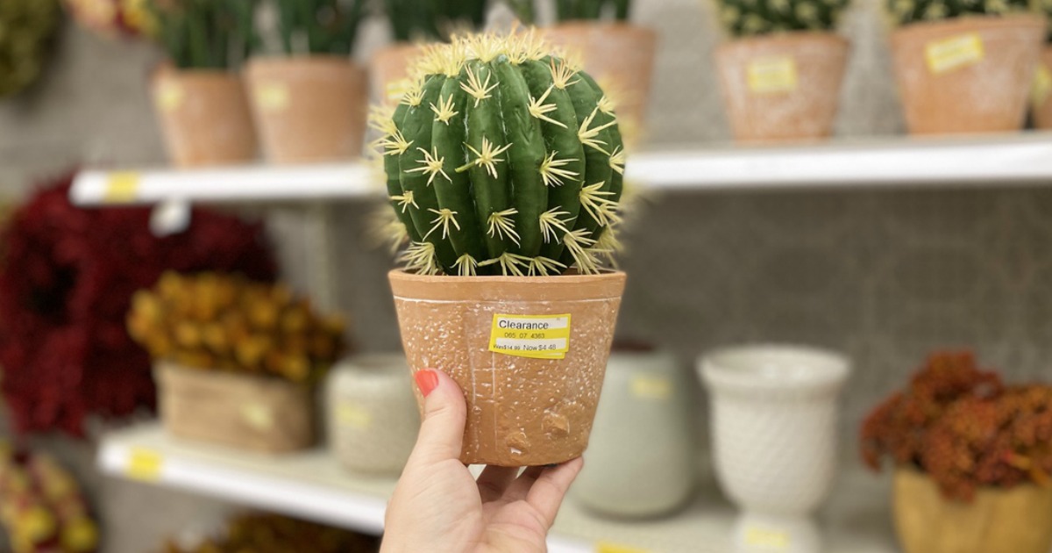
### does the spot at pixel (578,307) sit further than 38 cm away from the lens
yes

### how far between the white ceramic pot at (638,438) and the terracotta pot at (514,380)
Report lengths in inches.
14.5 in

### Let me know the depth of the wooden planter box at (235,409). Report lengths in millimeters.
1130 mm

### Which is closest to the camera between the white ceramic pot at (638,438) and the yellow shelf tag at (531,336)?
the yellow shelf tag

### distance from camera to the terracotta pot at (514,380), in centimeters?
55.9 cm

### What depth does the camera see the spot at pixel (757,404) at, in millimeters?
836 mm

